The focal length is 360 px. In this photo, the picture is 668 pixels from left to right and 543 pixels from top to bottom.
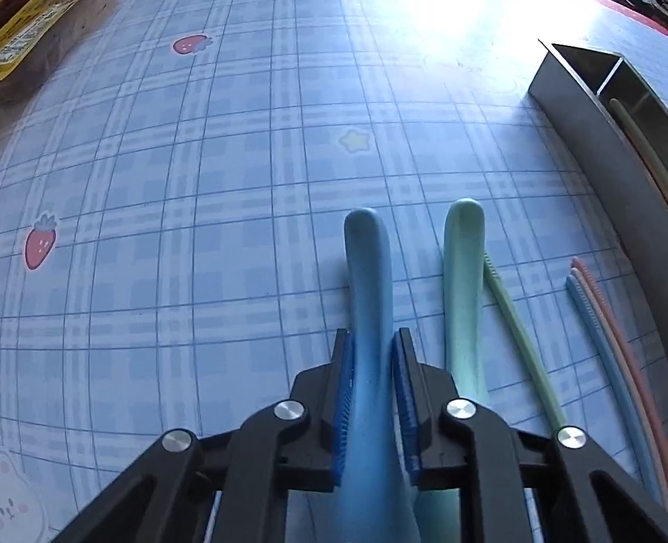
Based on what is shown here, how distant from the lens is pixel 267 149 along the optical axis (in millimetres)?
164

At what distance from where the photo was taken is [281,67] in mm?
188

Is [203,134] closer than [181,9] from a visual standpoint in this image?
Yes

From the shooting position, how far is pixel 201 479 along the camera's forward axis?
6.7cm

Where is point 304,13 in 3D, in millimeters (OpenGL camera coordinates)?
(-26, 186, -215)

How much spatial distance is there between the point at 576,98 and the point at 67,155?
29.5cm

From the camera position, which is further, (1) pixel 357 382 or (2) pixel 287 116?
(2) pixel 287 116

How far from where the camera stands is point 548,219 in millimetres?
156

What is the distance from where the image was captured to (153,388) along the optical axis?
122 millimetres

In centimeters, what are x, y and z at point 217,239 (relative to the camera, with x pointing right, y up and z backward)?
(-4.9, 1.3, -14.6)

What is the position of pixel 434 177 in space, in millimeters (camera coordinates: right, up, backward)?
(47, 44, -162)

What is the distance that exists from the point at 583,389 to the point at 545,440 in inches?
3.32

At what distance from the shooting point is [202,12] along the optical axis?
0.710 ft

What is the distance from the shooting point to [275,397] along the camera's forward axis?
0.12m

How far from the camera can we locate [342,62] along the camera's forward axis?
0.19 metres

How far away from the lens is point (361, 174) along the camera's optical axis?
0.16 metres

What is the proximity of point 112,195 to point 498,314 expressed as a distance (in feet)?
0.61

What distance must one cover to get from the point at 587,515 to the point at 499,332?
99 millimetres

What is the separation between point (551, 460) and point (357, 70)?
208 mm

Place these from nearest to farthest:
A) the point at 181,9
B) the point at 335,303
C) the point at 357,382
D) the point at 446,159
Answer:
1. the point at 357,382
2. the point at 335,303
3. the point at 446,159
4. the point at 181,9

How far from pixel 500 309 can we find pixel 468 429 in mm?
81

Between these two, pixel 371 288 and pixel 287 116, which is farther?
pixel 287 116

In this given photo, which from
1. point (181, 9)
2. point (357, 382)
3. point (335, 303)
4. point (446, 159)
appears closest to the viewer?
point (357, 382)
